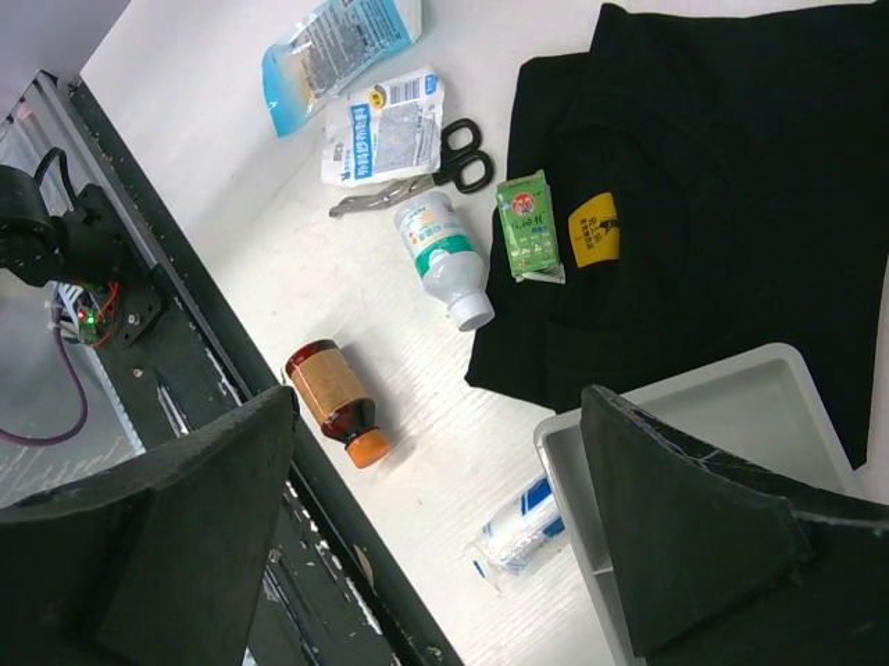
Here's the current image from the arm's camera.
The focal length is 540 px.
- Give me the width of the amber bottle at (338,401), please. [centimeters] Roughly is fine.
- approximately 4 centimeters
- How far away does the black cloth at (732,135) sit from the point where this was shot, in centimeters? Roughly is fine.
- approximately 32 centimeters
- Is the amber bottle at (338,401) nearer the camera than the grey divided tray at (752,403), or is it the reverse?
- the grey divided tray
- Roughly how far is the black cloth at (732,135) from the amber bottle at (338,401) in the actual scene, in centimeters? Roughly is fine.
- approximately 31 centimeters
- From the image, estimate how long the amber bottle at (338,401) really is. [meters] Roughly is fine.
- approximately 0.10 meters
